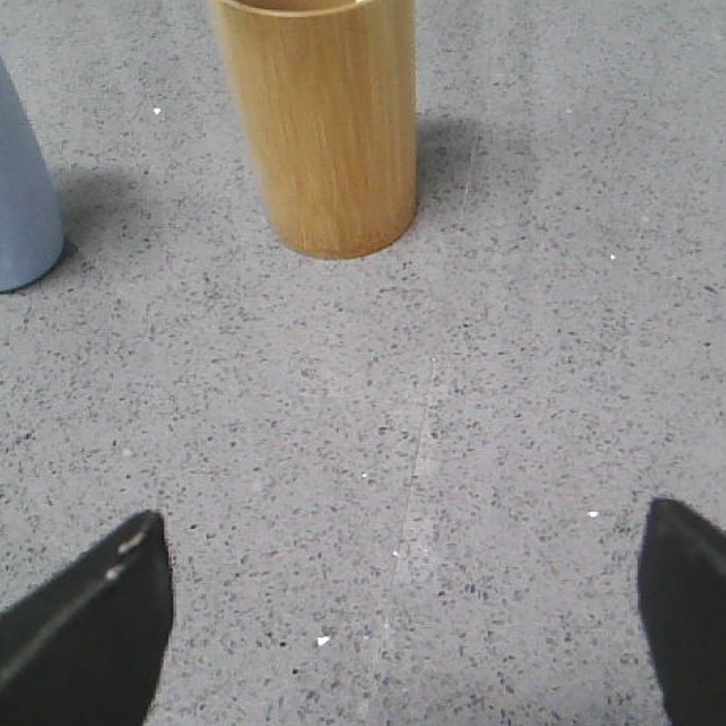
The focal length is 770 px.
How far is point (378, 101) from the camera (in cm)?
32.0
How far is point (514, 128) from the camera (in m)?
0.445
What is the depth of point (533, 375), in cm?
34.2
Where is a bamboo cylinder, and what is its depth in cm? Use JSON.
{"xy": [318, 62], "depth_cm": 29.6}
